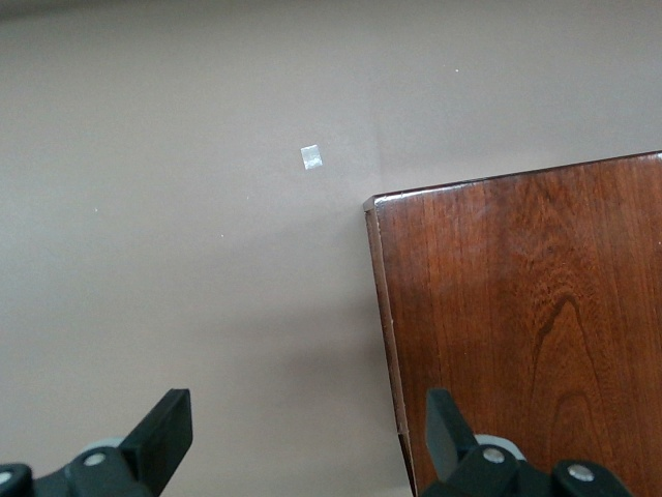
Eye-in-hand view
> Please verify whether the lens is less than 30 cm from pixel (177, 257).
no
> Is pixel (249, 242) nearer than 84 cm to the camera or not?
yes
> What is the direct line distance between pixel (282, 402) and pixel (39, 314)? In cm, please. Reply in plain English.
Roughly 36.8 cm.
> Between pixel (202, 477) and pixel (130, 64), what's the distance? In cm, please. Reply in plain English.
Estimated: 59.0 cm.
> For the log: distance between pixel (177, 257) and pixel (249, 242)? In cm, please. Reply in plain English.
Around 10.4 cm.
> Along the viewing direction, how far away is pixel (39, 314)? In cm, please. Reply in plain English.
The depth is 56.5 cm.
> how far away is pixel (282, 402) from the camera in this shot
In cm, please. Reply in plain English.
Roughly 57.3 cm.
> Could you estimate how far pixel (130, 64) is from the camera? In cm, please. Reply in plain English.
About 53.6 cm from the camera.
